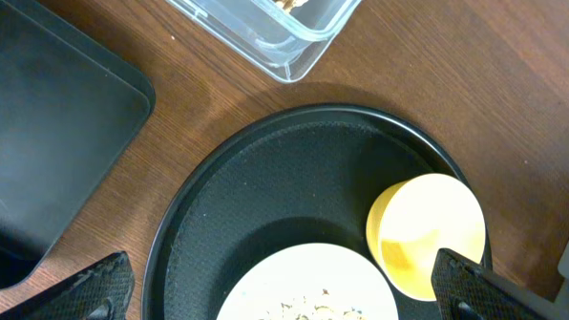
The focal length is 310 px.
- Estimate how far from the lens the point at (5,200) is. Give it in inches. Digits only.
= 9.8
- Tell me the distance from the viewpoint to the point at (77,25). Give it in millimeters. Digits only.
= 266
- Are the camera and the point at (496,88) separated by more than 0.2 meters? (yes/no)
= yes
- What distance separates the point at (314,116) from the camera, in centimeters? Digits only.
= 31.3
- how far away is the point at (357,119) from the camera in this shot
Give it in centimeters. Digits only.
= 32.4
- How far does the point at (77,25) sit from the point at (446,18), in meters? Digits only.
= 0.391
